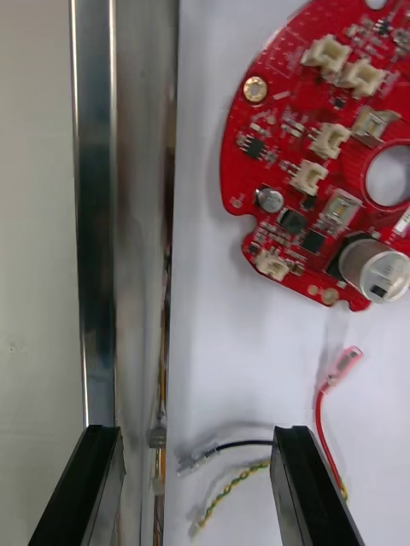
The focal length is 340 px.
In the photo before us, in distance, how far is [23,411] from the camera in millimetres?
147

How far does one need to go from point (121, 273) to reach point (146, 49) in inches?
2.34

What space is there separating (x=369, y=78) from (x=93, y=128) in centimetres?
7.1

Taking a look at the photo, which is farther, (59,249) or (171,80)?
(59,249)

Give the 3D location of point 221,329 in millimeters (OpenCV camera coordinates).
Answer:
(9, 21, 126)

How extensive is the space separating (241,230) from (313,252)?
2.4 cm

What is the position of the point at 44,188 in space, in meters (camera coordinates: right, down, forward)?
(-0.053, -0.029, 0.116)

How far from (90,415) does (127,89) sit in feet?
0.312

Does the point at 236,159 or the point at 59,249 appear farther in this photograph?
the point at 59,249

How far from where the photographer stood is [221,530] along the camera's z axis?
15.7 centimetres

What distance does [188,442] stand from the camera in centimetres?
14.3

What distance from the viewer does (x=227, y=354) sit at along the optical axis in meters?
0.129

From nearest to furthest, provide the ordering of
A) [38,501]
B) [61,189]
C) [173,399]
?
[61,189] → [173,399] → [38,501]

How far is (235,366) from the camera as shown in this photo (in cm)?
13.0

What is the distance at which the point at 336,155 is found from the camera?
0.090 m

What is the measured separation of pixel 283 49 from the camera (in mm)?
85

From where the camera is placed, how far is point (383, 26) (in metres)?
0.084
